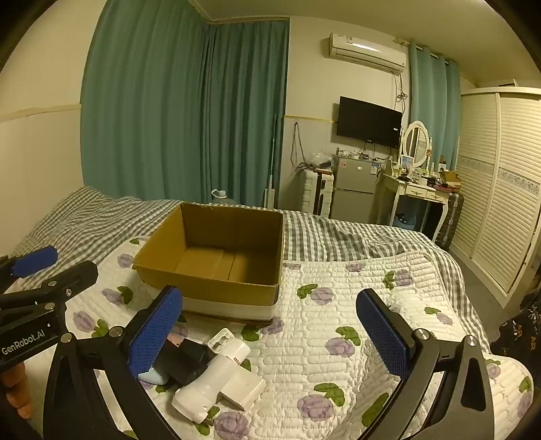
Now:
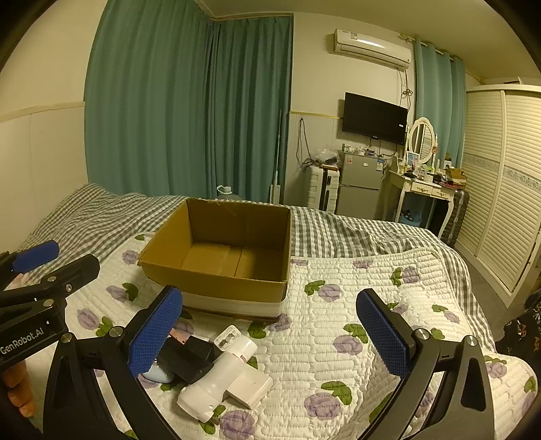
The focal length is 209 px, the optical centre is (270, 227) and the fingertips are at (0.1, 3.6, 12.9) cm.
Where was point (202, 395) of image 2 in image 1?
[196, 397]
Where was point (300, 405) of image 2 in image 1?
[293, 406]
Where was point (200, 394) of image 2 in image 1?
[194, 395]
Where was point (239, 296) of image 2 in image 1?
[233, 300]
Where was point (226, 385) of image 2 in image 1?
[219, 387]
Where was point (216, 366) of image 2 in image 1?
[210, 368]
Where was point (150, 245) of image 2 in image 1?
[145, 249]
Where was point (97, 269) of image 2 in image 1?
[96, 274]
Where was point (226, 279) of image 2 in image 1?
[220, 283]
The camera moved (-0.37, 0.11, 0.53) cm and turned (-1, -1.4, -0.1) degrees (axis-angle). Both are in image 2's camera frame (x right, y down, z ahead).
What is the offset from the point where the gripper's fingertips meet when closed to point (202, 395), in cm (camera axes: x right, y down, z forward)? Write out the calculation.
Match in image 1: (196, 397)
Lens distortion: too large to triangulate
Depth by eye ≈ 16.7 cm
Right of the camera ≈ -7.6 cm
Down from the camera ≈ 18.7 cm
From the fingertips = (right, down, depth) - fingertips = (-7.6, 18.7, 16.7) - (0.1, 3.6, 12.9) = (-7.7, 15.1, 3.8) cm
Would the fingertips close on that exact spot? no
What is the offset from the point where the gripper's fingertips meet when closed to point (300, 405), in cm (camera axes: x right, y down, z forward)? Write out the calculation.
Match in image 1: (293, 406)
Lens distortion: too large to triangulate
Depth by eye ≈ 18.7 cm
Right of the camera ≈ 3.8 cm
Down from the camera ≈ 22.1 cm
From the fingertips = (right, down, depth) - fingertips = (3.8, 22.1, 18.7) - (0.1, 3.6, 12.9) = (3.7, 18.5, 5.8) cm
Would the fingertips close on that exact spot? no
